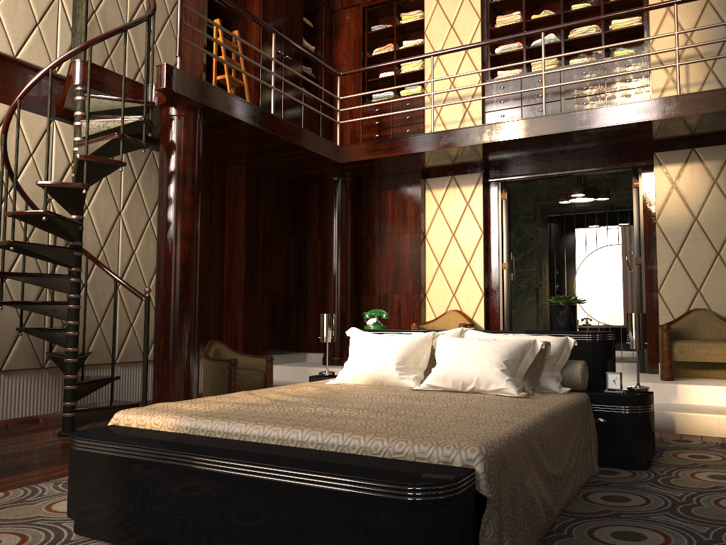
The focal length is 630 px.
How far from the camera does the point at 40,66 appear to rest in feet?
14.5

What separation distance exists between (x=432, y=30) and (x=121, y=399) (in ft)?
15.0

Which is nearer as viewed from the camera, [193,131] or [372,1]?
[193,131]

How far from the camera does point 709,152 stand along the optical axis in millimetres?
5119

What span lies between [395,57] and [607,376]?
15.3 ft

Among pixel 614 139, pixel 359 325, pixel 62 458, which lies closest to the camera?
pixel 62 458

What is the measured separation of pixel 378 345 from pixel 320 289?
11.8 feet

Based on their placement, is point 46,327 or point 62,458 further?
point 46,327

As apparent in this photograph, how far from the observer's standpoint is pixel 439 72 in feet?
20.8

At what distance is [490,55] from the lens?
6225mm

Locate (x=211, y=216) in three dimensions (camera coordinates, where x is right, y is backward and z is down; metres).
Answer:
(-1.42, -5.89, -0.52)

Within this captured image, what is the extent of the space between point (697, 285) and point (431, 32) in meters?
3.50

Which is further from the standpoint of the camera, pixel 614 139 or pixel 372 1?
pixel 372 1

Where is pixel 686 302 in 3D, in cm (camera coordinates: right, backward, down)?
(264, -512, 25)

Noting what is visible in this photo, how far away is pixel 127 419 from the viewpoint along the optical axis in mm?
2306

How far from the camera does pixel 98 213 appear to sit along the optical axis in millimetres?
4801

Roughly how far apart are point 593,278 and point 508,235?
178cm

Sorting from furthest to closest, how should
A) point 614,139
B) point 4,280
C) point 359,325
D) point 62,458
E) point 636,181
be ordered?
point 359,325
point 636,181
point 614,139
point 4,280
point 62,458

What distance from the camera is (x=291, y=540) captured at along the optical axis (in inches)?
64.5

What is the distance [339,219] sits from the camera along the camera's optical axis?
625 cm

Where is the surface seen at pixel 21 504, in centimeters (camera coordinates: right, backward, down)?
(-131, -241, 89)

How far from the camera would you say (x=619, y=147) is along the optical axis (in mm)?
5398

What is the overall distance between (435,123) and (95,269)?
3487 mm
